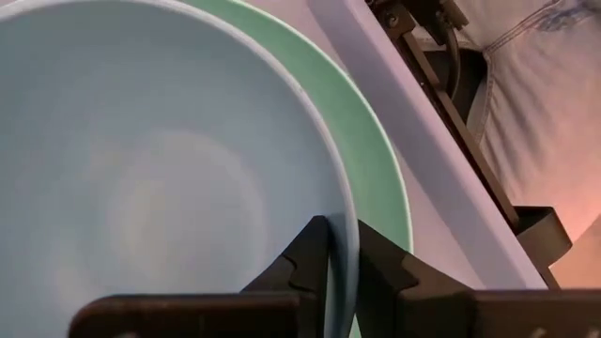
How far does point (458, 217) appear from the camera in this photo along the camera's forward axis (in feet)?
0.544

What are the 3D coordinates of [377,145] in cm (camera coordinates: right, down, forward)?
(3.8, -1.4, 15.4)

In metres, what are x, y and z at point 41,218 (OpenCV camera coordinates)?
(-0.106, 0.019, 0.122)

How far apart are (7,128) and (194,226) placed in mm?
75

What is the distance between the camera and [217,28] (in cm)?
9.0

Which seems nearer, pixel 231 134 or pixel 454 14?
pixel 231 134

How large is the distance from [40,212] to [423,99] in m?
0.182

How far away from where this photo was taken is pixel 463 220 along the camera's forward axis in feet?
0.540

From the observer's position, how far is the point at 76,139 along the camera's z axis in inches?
4.75

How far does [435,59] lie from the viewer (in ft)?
0.609

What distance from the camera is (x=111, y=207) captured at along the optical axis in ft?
0.428

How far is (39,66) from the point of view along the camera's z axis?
4.04 inches

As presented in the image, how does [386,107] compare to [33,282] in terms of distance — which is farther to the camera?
[386,107]

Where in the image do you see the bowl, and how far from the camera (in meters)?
(141,188), 0.131 meters

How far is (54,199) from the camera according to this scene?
4.86 inches

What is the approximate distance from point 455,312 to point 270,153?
0.292 feet

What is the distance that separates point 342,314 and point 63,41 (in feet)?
0.406

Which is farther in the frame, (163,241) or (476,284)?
(476,284)
